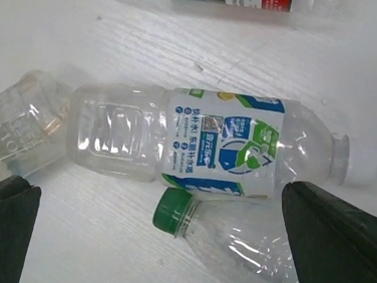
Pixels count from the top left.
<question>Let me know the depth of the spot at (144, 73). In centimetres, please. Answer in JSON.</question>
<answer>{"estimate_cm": 33.6}</answer>
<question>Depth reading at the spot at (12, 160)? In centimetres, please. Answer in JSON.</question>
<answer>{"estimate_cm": 29.2}</answer>
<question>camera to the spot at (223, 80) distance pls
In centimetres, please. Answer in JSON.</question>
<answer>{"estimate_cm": 32.6}</answer>
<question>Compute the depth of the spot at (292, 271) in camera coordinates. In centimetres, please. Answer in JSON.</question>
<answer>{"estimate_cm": 26.4}</answer>
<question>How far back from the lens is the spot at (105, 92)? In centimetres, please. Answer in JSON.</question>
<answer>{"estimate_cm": 28.6}</answer>
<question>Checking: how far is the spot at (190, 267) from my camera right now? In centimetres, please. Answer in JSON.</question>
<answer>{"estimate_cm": 33.1}</answer>
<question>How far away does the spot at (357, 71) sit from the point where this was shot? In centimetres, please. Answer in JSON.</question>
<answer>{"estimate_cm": 31.2}</answer>
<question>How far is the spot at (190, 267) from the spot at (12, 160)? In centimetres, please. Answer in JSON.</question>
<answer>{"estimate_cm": 15.3}</answer>
